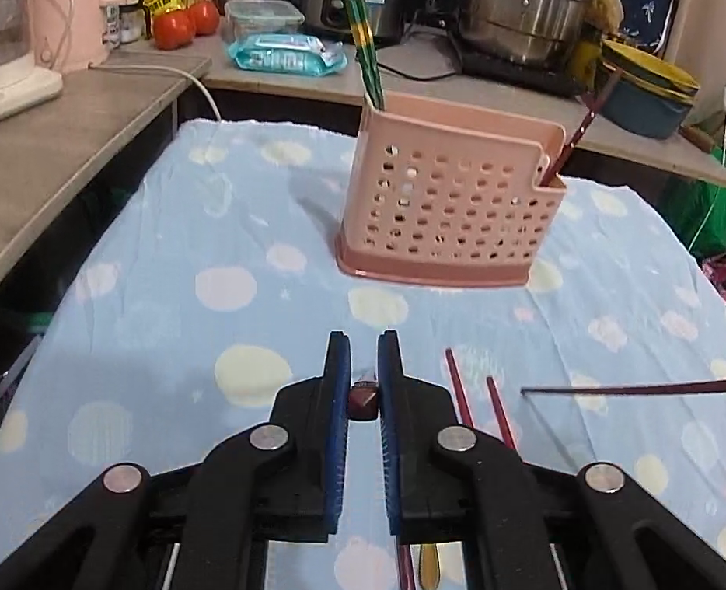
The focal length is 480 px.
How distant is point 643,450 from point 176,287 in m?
0.388

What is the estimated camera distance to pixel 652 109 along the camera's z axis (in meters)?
0.757

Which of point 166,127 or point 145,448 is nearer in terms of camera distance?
point 145,448

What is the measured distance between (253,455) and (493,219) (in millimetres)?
347

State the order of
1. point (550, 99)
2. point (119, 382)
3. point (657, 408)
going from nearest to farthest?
point (119, 382)
point (657, 408)
point (550, 99)

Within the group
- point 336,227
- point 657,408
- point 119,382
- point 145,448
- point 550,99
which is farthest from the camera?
point 550,99

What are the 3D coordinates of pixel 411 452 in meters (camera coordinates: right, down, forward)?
(0.008, 0.027, 0.078)

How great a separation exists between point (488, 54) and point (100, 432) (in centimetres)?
93.0

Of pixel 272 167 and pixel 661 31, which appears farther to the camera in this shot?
pixel 661 31

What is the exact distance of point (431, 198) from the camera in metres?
0.365

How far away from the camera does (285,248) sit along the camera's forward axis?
0.415 meters

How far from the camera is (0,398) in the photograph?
461 millimetres

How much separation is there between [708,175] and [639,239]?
406mm

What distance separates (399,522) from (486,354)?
0.314 meters

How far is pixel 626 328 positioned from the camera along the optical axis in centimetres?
41.5

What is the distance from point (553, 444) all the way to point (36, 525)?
33.9 cm

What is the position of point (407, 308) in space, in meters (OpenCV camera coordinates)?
(0.036, 0.012, 0.389)

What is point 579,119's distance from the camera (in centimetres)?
81.0

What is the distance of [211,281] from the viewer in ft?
1.216

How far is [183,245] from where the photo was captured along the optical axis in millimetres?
394

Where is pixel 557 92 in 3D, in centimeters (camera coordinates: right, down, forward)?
(41.4, -41.2, 88.0)

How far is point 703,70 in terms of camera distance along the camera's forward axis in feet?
3.160

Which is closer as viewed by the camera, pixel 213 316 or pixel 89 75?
pixel 213 316
